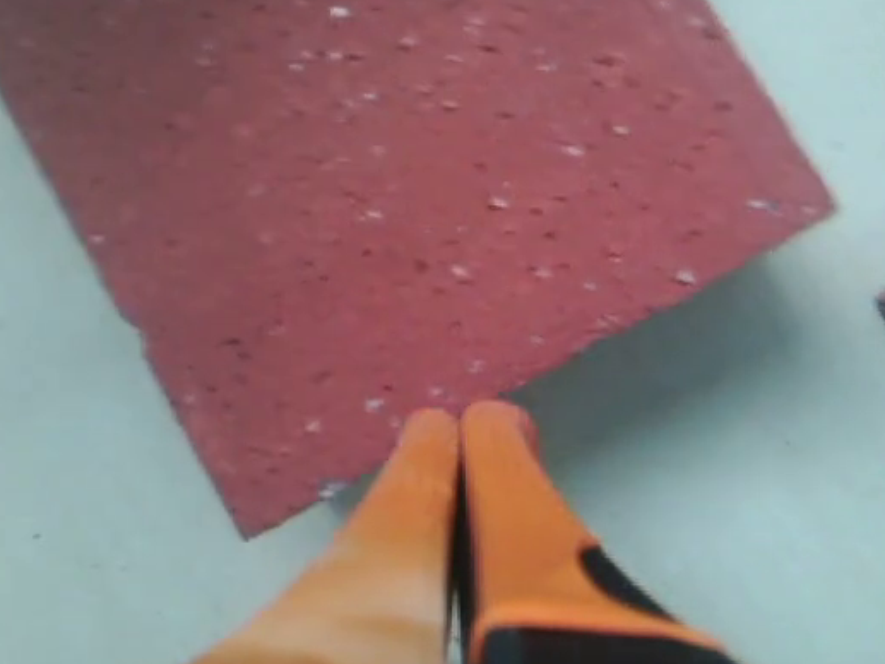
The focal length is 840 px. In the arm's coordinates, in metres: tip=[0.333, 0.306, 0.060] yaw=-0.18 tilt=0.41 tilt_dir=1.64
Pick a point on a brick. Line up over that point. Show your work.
Brick: pixel (384, 129)
Where the gripper would land: (495, 398)
Gap right in the image ≈ -0.018 m
Gap up in the image ≈ 0.054 m
Image right, in the arm's axes = (cos(yaw), sin(yaw)) = (cos(-0.18), sin(-0.18)) = (0.984, -0.179)
Image up, in the arm's axes = (-sin(yaw), cos(yaw)) = (0.179, 0.984)
Move = gap right × image right + gap up × image up = -0.018 × (0.984, -0.179) + 0.054 × (0.179, 0.984) = (-0.008, 0.056) m
Goal = tip + move = (0.333, 0.306) + (-0.008, 0.056) = (0.325, 0.362) m
Length of the move = √((-0.008)² + 0.056²) = 0.057 m
Lined up already (within 0.02 m)? 0.057 ≥ 0.02, so no
